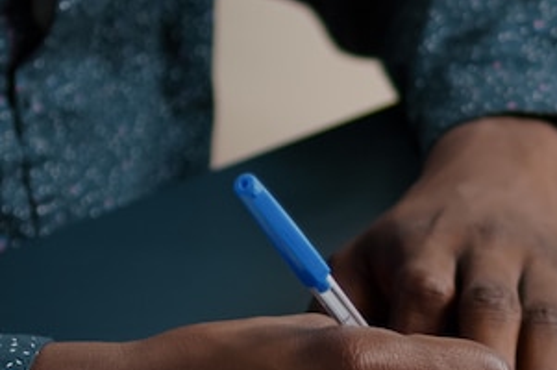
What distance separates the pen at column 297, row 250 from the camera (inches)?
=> 37.3 inches.
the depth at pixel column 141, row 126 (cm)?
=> 133.6 centimeters.
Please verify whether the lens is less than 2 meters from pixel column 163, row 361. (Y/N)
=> Y.
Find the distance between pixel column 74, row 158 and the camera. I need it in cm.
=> 128.0 centimeters.
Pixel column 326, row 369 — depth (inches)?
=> 36.2 inches.
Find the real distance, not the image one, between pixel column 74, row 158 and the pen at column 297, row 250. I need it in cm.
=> 35.9 centimeters.
